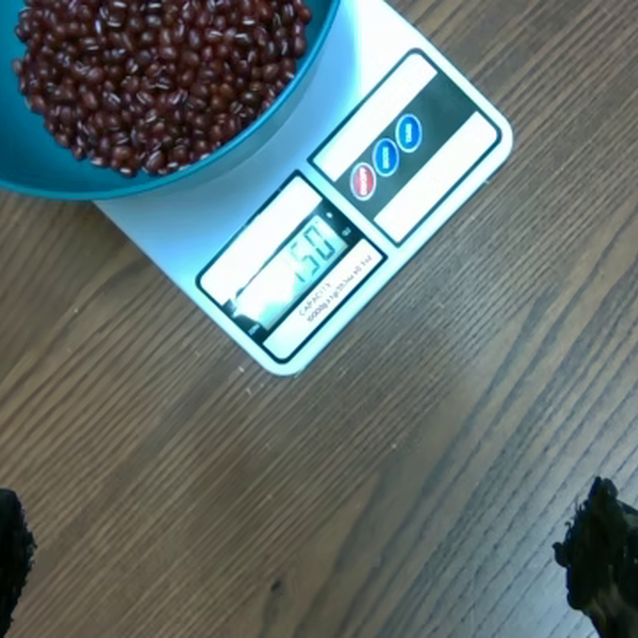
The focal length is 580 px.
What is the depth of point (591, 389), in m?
0.26
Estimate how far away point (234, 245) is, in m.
0.26
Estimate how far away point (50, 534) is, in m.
0.28
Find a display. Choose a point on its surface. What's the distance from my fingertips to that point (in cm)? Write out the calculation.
Where the fingertips would meet: at (305, 524), depth ≈ 9.5 cm
Display: at (314, 248), depth ≈ 25.4 cm
Ahead = object depth - fingertip depth = 25.4 - 9.5 = 15.9 cm
Right of the fingertips ≈ 0.2 cm
Down from the fingertips ≈ -6.5 cm
Distance = √(ahead² + right² + down²) = √(15.9² + 0.2² + (-6.5)²) = 17.2 cm
